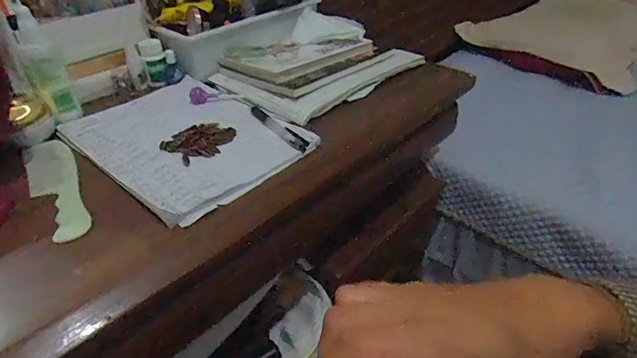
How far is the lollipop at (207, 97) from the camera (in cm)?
63.3
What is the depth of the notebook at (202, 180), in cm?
56.3
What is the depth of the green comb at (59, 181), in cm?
48.5
